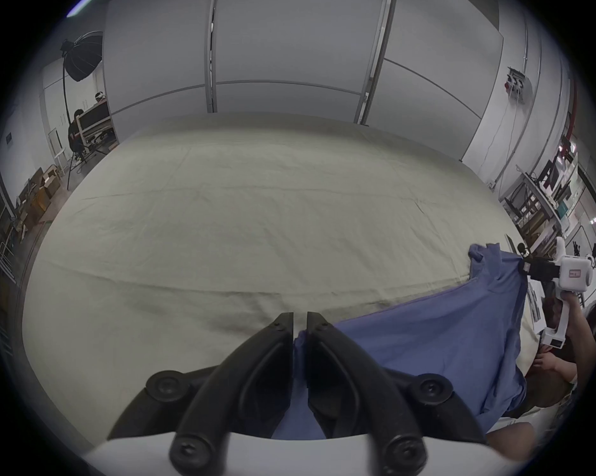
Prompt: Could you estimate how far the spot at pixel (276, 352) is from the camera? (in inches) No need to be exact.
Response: 3

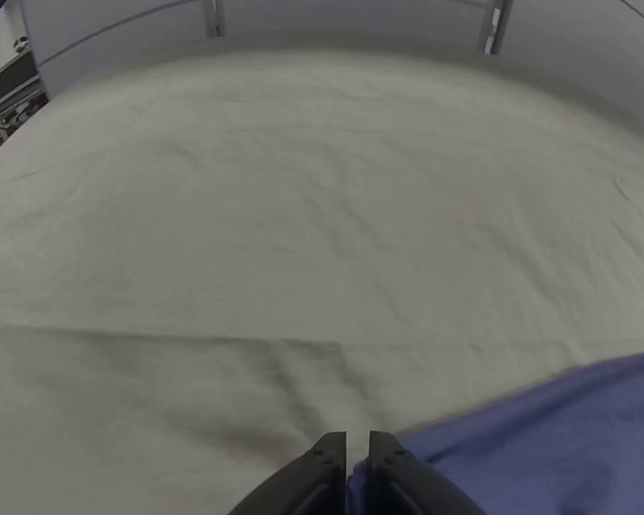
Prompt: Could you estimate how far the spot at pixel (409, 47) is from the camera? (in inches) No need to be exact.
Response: 20

